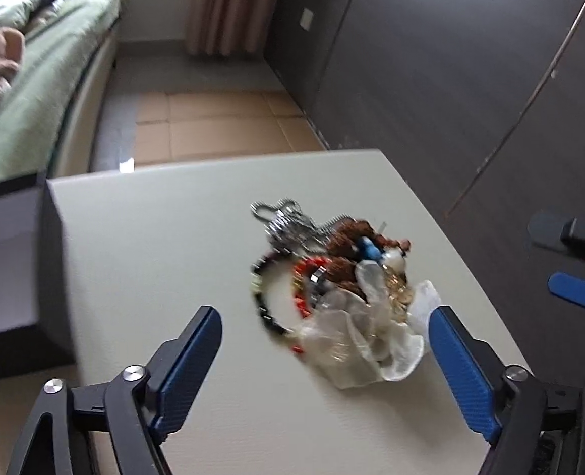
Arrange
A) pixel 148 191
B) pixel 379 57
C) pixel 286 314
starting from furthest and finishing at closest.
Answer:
1. pixel 379 57
2. pixel 148 191
3. pixel 286 314

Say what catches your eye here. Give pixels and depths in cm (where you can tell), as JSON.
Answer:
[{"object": "crumpled clear pouch", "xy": [366, 339]}, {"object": "dark panelled wall", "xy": [498, 26], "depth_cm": 42.6}, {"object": "bed", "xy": [44, 86]}, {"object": "white table", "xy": [271, 429], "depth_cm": 15.8}]

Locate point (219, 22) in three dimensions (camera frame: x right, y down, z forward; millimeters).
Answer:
(-383, -1032, 1217)

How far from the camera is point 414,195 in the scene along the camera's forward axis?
1.047ft

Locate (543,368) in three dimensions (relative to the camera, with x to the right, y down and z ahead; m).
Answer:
(0.517, 0.287, 0.451)

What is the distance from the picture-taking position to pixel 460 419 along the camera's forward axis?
176mm

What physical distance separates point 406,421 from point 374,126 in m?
0.838

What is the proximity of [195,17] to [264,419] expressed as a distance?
1565 millimetres

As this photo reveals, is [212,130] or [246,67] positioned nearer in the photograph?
[212,130]

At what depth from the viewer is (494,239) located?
1.838ft

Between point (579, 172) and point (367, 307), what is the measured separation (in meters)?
0.511

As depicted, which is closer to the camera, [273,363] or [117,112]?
[273,363]

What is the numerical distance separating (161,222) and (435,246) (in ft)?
0.817

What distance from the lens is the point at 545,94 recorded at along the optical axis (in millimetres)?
385

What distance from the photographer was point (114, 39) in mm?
970

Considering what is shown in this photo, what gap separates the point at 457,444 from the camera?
163 millimetres

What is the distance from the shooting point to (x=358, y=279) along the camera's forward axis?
18.4 cm

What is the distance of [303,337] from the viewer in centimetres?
18.6
